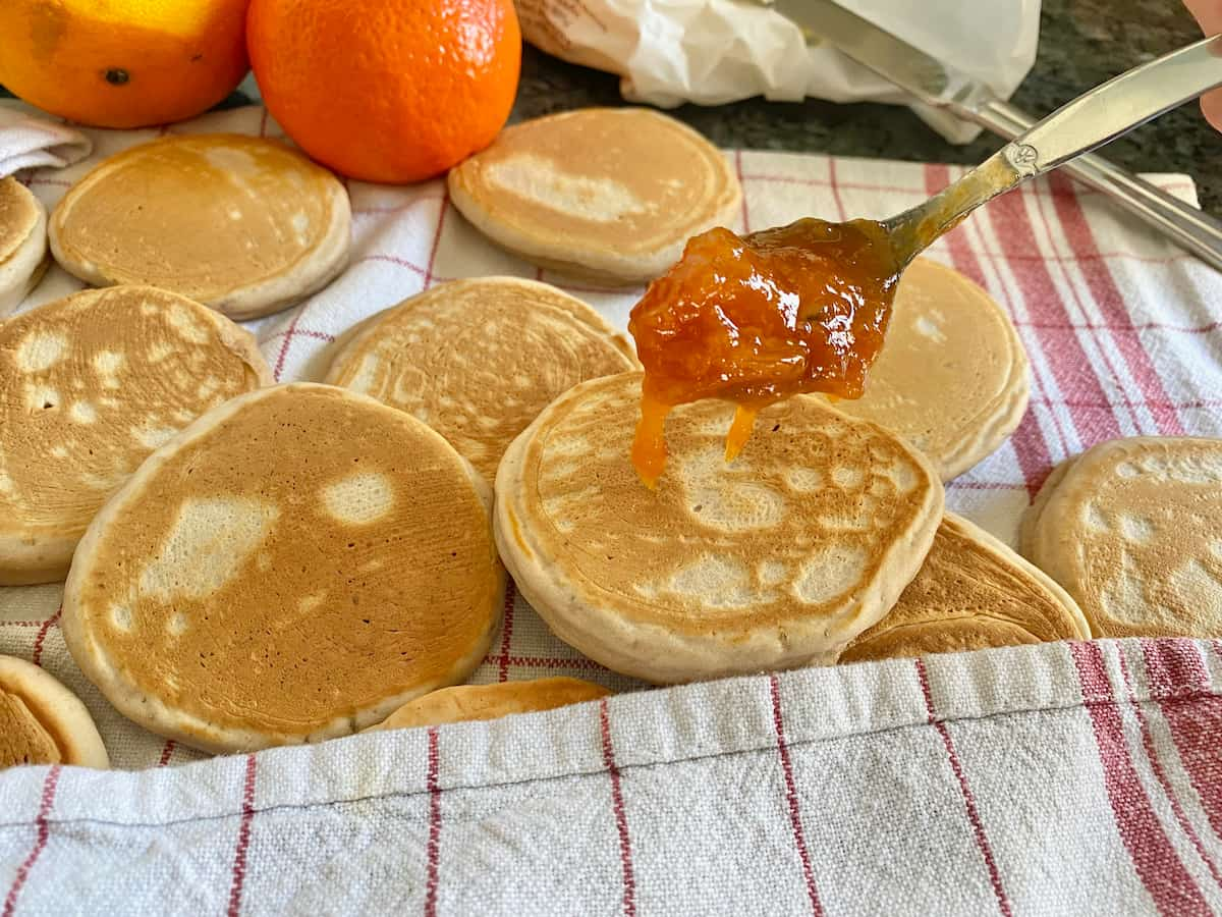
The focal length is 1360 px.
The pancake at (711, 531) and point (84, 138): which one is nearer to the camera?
The pancake at (711, 531)
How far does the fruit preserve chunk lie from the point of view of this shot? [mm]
282mm
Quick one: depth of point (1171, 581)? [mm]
311mm
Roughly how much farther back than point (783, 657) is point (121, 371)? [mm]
49mm
